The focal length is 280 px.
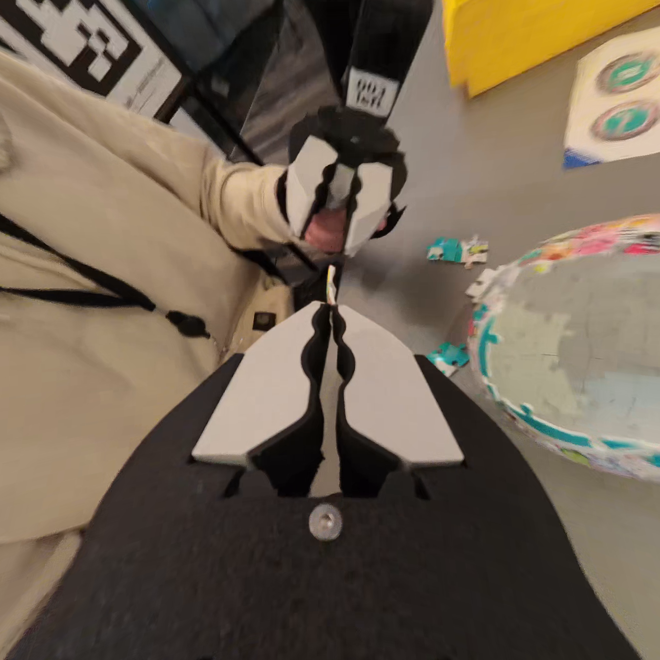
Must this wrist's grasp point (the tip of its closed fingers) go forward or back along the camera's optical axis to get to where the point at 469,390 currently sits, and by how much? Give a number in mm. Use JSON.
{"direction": "forward", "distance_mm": 96}

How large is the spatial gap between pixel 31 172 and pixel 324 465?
0.398 metres

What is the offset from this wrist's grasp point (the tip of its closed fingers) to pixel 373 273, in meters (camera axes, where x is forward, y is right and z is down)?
(0.202, 0.054, -0.061)

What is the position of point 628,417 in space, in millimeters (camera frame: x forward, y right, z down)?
(113, 122, 36)

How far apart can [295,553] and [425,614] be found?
0.067 ft

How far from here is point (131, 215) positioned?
32.1cm

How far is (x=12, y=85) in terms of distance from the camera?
27.3cm

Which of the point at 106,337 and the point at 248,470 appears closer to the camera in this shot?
the point at 248,470

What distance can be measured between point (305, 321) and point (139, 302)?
28.3 cm

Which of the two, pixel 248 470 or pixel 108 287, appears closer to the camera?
pixel 248 470

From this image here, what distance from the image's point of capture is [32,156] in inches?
10.40

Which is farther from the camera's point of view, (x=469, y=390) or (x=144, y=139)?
(x=144, y=139)

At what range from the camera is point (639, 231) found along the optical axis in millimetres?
115

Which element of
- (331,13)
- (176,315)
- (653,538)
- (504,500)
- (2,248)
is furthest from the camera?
(331,13)

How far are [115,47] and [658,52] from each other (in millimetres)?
796

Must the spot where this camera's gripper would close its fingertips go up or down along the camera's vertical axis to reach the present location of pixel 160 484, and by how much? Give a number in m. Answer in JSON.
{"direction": "down", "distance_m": 0.042}

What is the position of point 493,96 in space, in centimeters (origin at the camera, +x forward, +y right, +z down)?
(34.7, 20.5, -29.2)

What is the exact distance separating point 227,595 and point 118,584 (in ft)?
0.055

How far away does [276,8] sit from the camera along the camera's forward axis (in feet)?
10.879

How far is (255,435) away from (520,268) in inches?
6.02

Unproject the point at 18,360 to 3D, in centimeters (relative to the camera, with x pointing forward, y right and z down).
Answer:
(22.9, -25.8, 2.5)

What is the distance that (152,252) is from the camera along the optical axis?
33.2 cm

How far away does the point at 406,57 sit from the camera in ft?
0.640

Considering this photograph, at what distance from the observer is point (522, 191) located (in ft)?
0.920

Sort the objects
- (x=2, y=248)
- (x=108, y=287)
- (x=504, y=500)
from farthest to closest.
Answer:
1. (x=108, y=287)
2. (x=2, y=248)
3. (x=504, y=500)

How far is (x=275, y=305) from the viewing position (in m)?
0.447

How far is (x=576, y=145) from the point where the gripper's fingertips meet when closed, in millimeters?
318
